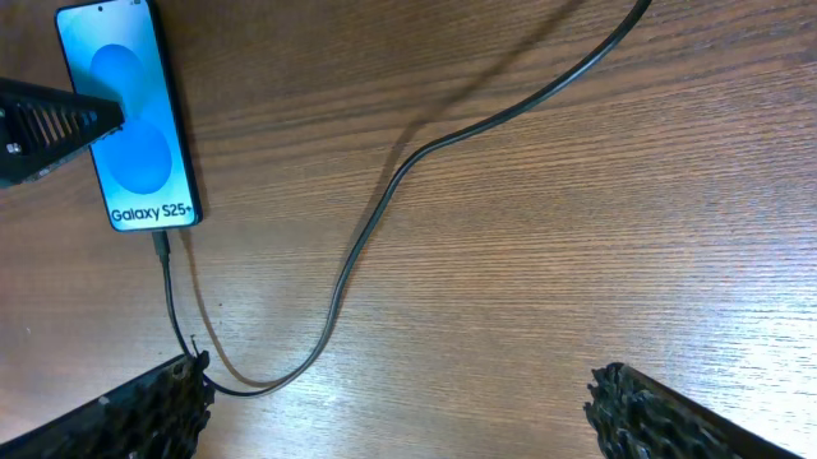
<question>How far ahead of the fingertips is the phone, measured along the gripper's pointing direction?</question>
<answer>around 24.0 centimetres</answer>
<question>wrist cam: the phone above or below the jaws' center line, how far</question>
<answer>7.2 centimetres up</answer>
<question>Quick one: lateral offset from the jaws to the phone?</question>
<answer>20.5 centimetres left</answer>
